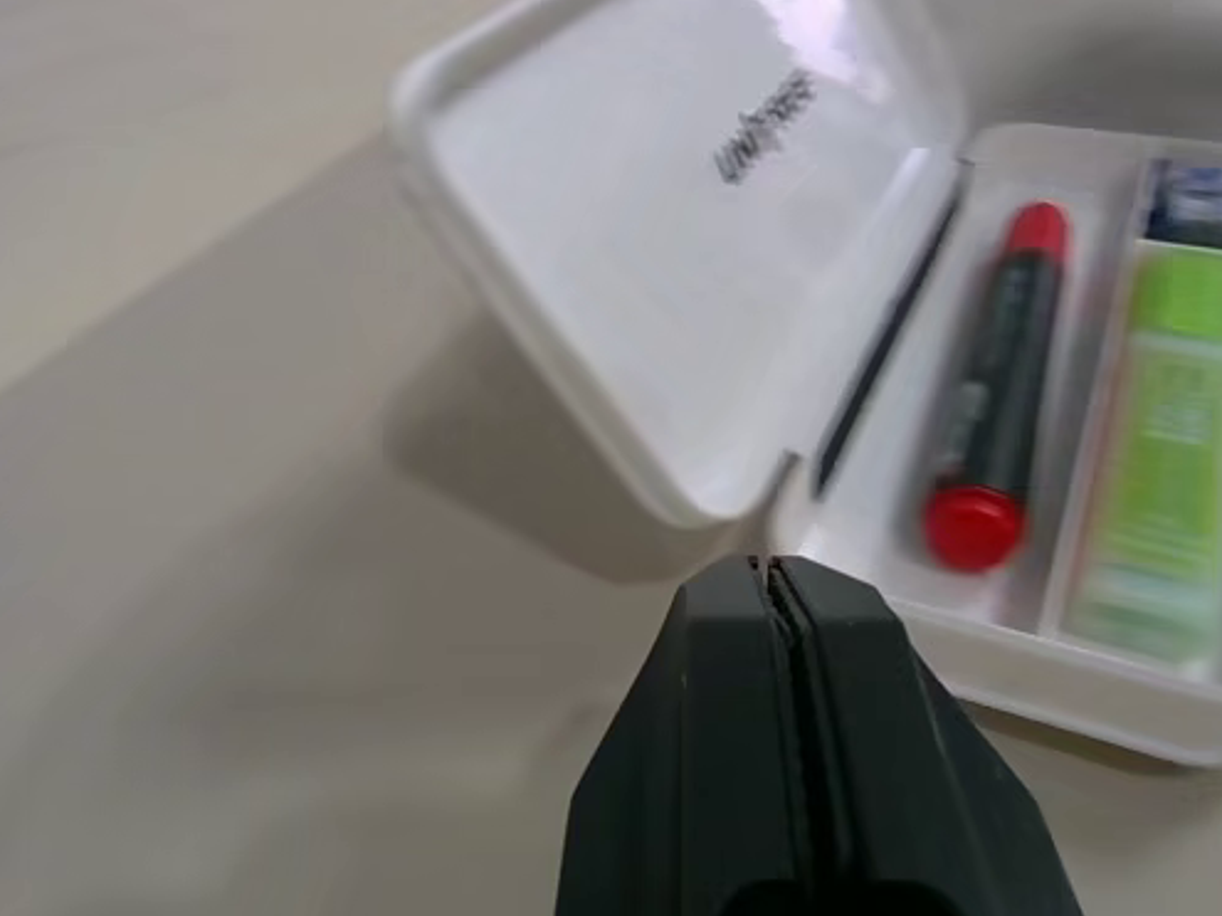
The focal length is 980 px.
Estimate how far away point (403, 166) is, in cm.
13.8
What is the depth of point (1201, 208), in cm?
24.5
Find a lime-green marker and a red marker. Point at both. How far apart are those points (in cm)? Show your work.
Lime-green marker: at (1151, 596), depth ≈ 16.2 cm
Red marker: at (976, 512), depth ≈ 17.4 cm
Difference across the image ≈ 3.0 cm
Depth difference = 17.4 - 16.2 = 1.2 cm
Straight-line distance = sqrt(difference across the image^2 + depth difference^2) = sqrt(3.0^2 + 1.2^2) = 3.2 cm
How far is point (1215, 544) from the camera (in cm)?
16.9
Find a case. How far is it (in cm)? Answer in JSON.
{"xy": [702, 166], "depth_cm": 18.3}
